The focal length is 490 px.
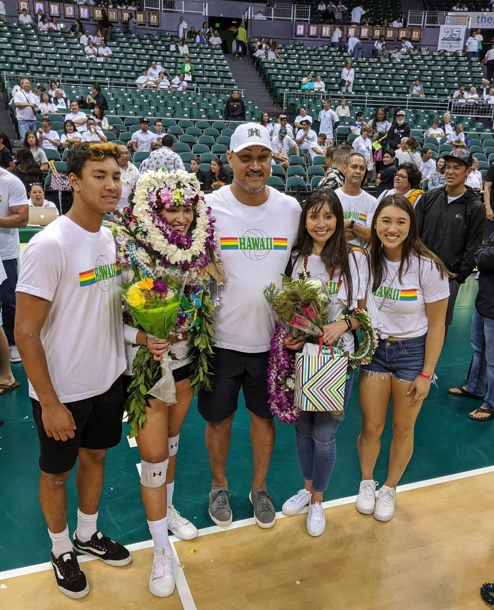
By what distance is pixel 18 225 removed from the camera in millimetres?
3648

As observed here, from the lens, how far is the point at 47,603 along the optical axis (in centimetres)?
209

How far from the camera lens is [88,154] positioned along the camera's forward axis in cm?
187

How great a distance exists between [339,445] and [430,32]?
79.2ft

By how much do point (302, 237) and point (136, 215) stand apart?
2.72 feet

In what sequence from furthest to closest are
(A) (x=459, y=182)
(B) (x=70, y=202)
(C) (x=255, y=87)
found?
(C) (x=255, y=87) → (B) (x=70, y=202) → (A) (x=459, y=182)

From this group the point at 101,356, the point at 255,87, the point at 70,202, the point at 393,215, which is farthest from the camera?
the point at 255,87

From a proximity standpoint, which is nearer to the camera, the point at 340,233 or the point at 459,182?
the point at 340,233

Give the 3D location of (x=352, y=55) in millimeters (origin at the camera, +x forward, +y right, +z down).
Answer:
(18875, 4088, -9657)

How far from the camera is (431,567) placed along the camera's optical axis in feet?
7.68

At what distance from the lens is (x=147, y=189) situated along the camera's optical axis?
203 cm

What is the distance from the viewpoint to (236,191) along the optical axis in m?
2.37

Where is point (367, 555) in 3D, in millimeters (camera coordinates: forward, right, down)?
(2398, 594, 1234)

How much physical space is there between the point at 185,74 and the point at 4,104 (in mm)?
5124

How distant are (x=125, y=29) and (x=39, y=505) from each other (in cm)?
1961

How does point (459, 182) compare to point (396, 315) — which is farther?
point (459, 182)

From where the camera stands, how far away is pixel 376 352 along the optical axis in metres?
2.58

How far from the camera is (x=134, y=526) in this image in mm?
2549

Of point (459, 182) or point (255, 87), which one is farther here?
point (255, 87)

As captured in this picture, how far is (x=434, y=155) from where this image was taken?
12.1 m

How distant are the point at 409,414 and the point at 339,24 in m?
22.8

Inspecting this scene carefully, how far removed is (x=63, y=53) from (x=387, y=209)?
1496 centimetres

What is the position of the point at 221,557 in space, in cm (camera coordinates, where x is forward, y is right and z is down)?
(237, -12, 123)
